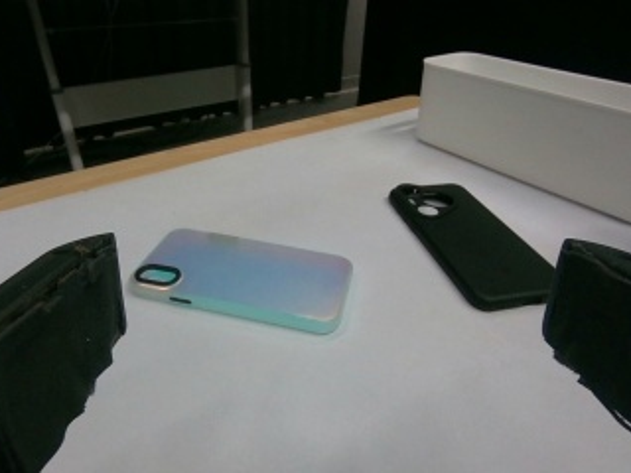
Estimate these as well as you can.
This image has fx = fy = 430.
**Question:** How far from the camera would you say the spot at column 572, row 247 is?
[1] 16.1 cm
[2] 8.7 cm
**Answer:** 2

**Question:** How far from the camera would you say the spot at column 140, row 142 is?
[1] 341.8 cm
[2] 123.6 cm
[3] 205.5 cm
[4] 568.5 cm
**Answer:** 3

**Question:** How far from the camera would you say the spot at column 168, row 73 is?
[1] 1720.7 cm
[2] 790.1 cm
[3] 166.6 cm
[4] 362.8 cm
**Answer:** 3

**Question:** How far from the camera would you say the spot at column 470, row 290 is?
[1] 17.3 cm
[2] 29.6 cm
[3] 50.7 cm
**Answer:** 2

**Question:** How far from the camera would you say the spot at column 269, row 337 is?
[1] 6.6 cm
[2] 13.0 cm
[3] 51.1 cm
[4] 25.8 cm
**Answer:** 4

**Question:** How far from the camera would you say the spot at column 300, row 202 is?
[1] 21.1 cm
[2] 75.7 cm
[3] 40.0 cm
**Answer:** 3

